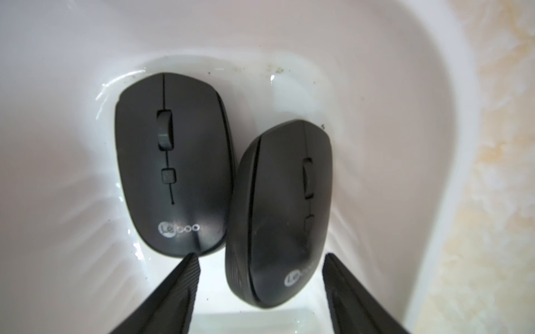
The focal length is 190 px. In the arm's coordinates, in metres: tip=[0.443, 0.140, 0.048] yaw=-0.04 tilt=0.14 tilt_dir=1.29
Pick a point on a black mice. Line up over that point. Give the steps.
Black mice: at (173, 142)
Going straight down, the gripper lands at: (262, 267)
Offset right in the image ≈ -0.040 m
Offset up in the image ≈ 0.058 m
Image right, in the arm's axes = (cos(yaw), sin(yaw)) = (cos(-0.04), sin(-0.04)) = (0.999, -0.040)
Image up, in the arm's axes = (-sin(yaw), cos(yaw)) = (0.040, 0.999)
Move = offset right × image right + offset up × image up = -0.040 × (0.999, -0.040) + 0.058 × (0.040, 0.999) = (-0.038, 0.060) m
Target = tip + move = (0.443, 0.140) + (-0.038, 0.060) = (0.405, 0.200) m
Distance to move = √((-0.038)² + 0.060²) = 0.071 m
Lined up already (within 0.02 m)? 0.071 ≥ 0.02, so no
